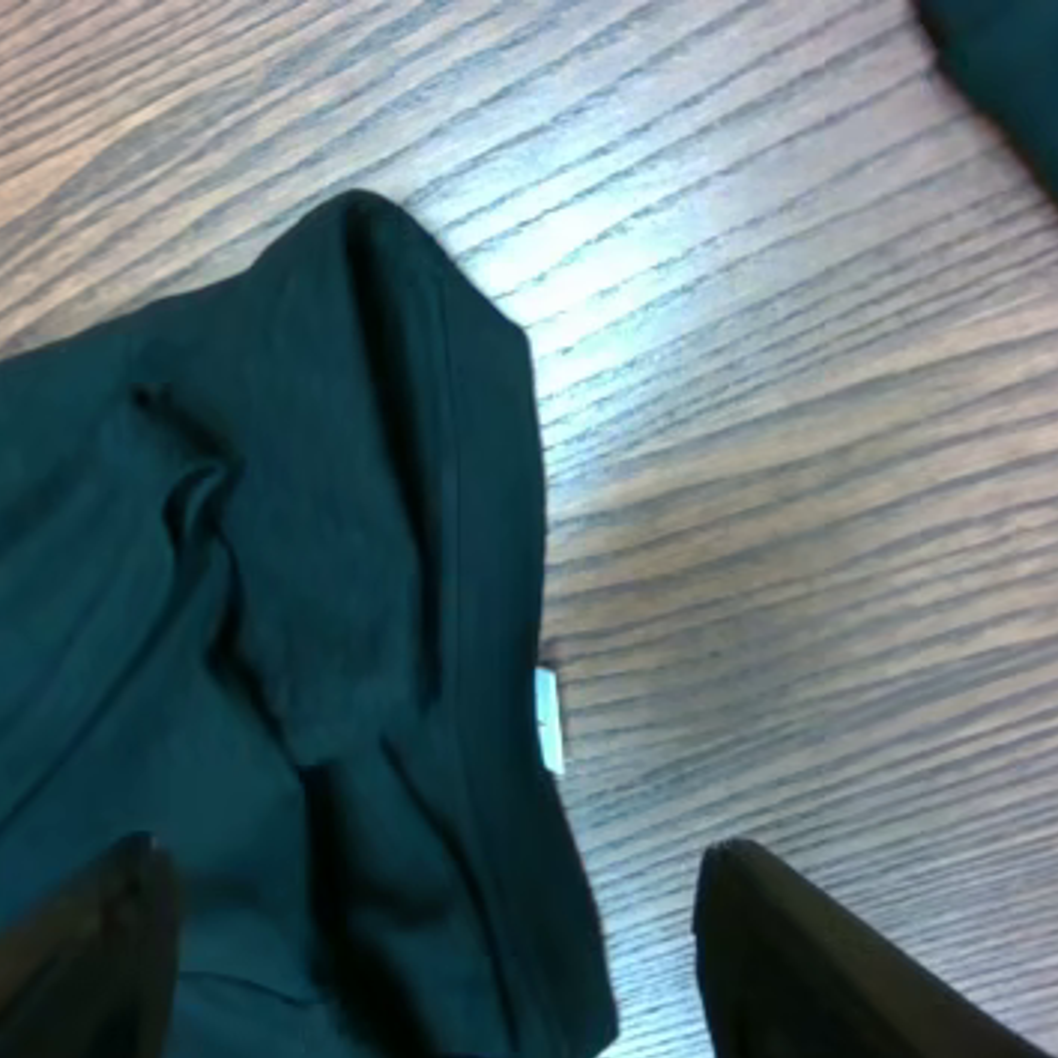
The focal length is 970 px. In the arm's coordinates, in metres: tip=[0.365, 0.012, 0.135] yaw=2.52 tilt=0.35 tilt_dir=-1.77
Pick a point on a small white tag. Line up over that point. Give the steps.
Small white tag: at (545, 673)
Where the gripper would land: (521, 617)
Error right in the picture ≈ 0.006 m
Error up in the picture ≈ -0.015 m
Picture right, in the arm's axes = (cos(yaw), sin(yaw)) = (cos(2.52), sin(2.52)) = (-0.813, 0.582)
Picture up, in the arm's axes = (-sin(yaw), cos(yaw)) = (-0.582, -0.813)
Move = error right * picture right + error up * picture up = 0.006 * (-0.813, 0.582) + (-0.015) * (-0.582, -0.813) = (0.004, 0.016) m
New position = tip + move = (0.365, 0.012) + (0.004, 0.016) = (0.369, 0.028) m
Distance to move = sqrt(0.004^2 + 0.016^2) = 0.016 m
Lined up before the move (within 0.02 m)? 0.016 < 0.02, so yes
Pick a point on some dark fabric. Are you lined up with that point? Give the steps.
Dark fabric: at (121, 599)
Where the gripper would land: (521, 617)
Error right in the picture ≈ -0.099 m
Error up in the picture ≈ 0.001 m
Picture right, in the arm's axes = (cos(yaw), sin(yaw)) = (cos(2.52), sin(2.52)) = (-0.813, 0.582)
Picture up, in the arm's axes = (-sin(yaw), cos(yaw)) = (-0.582, -0.813)
Move = error right * picture right + error up * picture up = -0.099 * (-0.813, 0.582) + 0.001 * (-0.582, -0.813) = (0.080, -0.058) m
New position = tip + move = (0.365, 0.012) + (0.080, -0.058) = (0.445, -0.046) m
Distance to move = sqrt(0.080^2 + (-0.058)^2) = 0.099 m
Lined up (within 0.02 m)? 0.099 >= 0.02, so no
